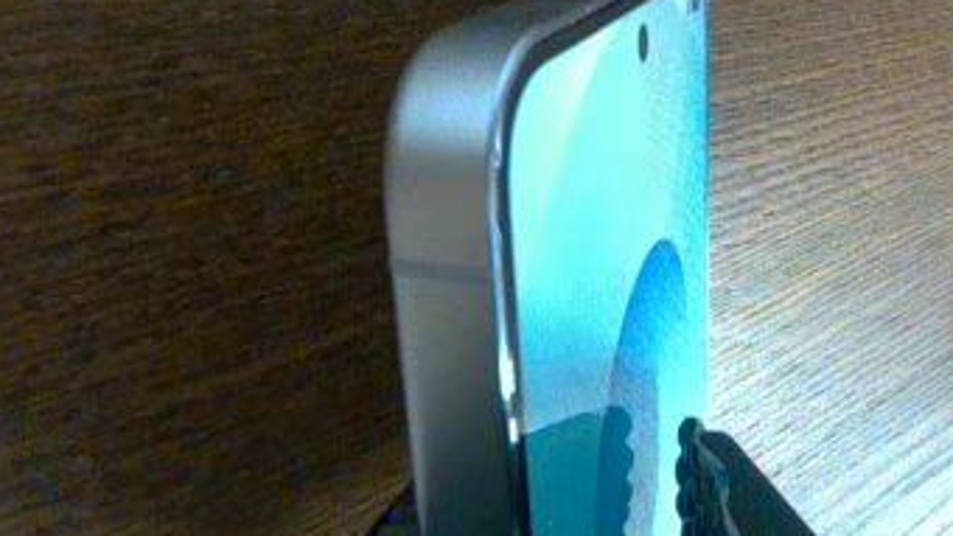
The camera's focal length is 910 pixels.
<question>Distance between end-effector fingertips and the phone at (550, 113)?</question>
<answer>4.7 centimetres in a straight line.</answer>
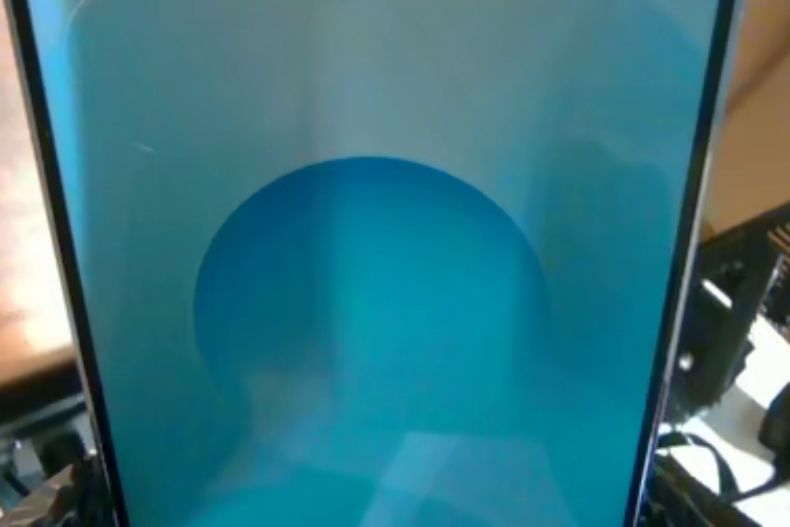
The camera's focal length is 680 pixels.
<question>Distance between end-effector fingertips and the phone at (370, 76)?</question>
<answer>5.7 centimetres in a straight line.</answer>
